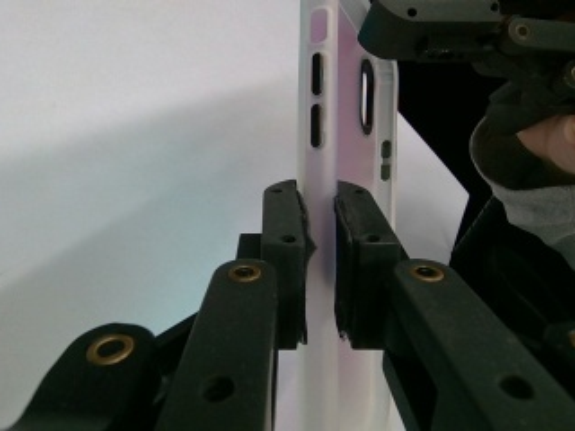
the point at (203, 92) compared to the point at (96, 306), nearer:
the point at (96, 306)
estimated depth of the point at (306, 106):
10.6cm
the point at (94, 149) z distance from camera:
19.1cm
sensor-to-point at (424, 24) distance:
12.0cm
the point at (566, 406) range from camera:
4.5cm
